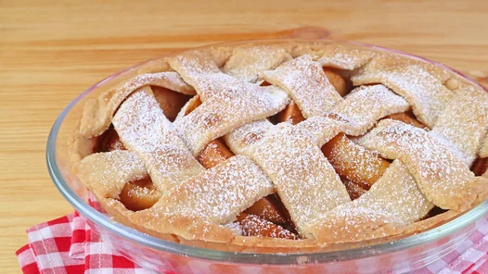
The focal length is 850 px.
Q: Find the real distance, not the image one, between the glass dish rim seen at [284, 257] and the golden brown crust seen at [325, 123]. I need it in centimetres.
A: Roughly 10.6 cm.
